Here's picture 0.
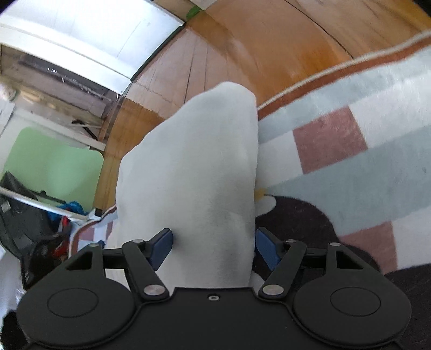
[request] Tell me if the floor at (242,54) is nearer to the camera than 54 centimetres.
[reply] yes
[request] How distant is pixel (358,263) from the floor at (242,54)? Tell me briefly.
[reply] I'd say 43.4 centimetres.
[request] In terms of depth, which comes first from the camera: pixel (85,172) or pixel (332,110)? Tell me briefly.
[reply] Pixel (332,110) is closer.
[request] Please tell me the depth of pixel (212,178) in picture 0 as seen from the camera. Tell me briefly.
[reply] It's 15.6 centimetres away.
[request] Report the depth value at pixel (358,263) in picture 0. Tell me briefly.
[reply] About 6.5 centimetres from the camera.
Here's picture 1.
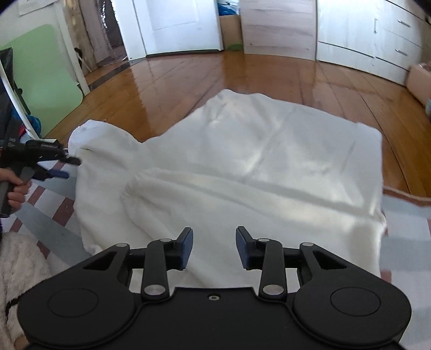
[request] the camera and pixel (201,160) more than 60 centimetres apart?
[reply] no
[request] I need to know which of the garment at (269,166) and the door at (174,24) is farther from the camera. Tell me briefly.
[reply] The door, it's more distant.
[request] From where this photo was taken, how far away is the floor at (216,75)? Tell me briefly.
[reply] The floor at (216,75) sits about 78.2 centimetres away.
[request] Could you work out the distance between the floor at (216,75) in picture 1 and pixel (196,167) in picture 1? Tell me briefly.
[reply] roughly 60.4 centimetres
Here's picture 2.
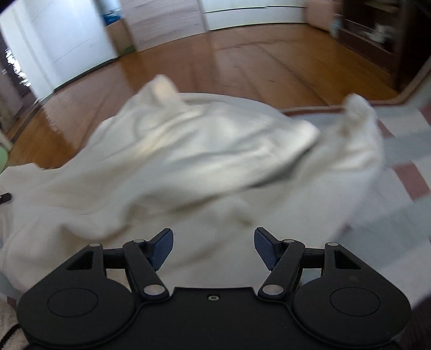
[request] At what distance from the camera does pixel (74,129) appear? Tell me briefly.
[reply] Approximately 51.3 centimetres.
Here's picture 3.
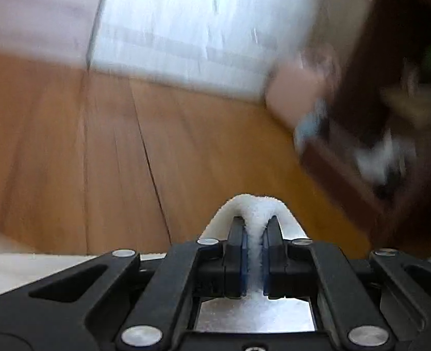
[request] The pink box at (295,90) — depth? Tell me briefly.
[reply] The pink box at (295,90) sits about 123.8 centimetres away.
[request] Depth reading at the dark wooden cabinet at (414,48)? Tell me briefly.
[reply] Maybe 94.5 centimetres.
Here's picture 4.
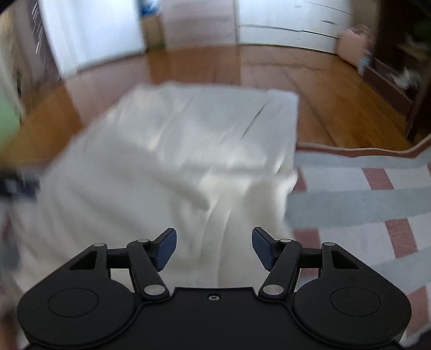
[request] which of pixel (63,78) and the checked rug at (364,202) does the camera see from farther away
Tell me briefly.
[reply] Probably pixel (63,78).
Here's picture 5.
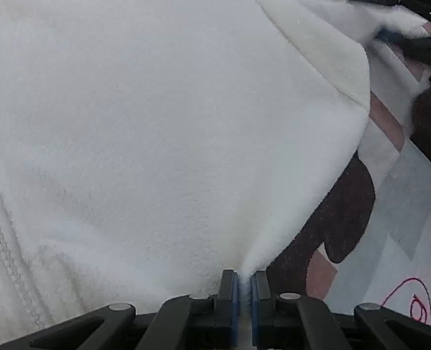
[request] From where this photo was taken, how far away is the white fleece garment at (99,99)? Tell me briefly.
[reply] 18.5 centimetres or so.
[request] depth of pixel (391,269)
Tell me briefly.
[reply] 25.3 centimetres, roughly.
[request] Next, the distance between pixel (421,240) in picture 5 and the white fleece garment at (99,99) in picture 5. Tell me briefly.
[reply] Approximately 28.6 centimetres.
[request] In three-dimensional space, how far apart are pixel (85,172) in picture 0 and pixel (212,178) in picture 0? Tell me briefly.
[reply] My estimate is 102.7 centimetres.
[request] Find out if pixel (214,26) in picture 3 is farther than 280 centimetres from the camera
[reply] no
